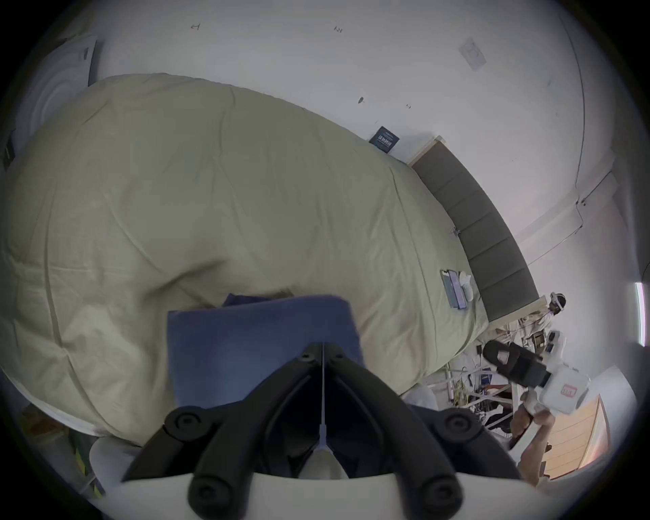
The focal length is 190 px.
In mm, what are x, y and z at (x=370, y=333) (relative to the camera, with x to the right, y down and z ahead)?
(78, 126, 315)

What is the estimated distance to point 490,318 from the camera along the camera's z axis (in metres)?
0.661

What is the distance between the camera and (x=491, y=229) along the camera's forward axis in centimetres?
72.0

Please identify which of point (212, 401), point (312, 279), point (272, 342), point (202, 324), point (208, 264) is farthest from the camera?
point (312, 279)

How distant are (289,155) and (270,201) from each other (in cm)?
18.8

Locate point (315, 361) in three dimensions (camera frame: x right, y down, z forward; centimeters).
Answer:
(-0.5, 4.9, 8.6)

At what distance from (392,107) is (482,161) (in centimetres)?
111.2

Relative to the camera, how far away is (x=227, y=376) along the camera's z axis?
0.438ft

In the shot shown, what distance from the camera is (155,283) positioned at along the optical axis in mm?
167

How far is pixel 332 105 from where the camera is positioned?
32.46 inches

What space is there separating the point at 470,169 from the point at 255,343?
6.744ft

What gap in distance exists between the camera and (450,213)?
2.997 feet

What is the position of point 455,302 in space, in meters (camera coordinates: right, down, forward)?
(0.467, 0.151, 0.582)

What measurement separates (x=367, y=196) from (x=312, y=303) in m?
0.428

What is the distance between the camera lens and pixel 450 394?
1.182 m

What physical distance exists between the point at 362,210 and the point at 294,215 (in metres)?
0.216

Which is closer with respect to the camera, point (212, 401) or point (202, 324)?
point (212, 401)

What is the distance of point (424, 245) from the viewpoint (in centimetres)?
61.9

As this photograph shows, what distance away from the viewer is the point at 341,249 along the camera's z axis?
0.372 meters

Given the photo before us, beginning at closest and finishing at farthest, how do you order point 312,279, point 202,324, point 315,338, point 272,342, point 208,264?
1. point 202,324
2. point 272,342
3. point 315,338
4. point 208,264
5. point 312,279

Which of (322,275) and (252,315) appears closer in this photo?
(252,315)

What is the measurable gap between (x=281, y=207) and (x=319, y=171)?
0.658 ft

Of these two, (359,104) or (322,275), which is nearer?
(322,275)
